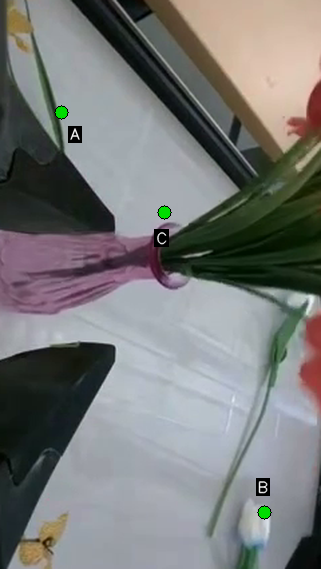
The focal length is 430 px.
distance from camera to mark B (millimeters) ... 522
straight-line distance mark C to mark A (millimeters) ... 143
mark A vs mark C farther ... mark C
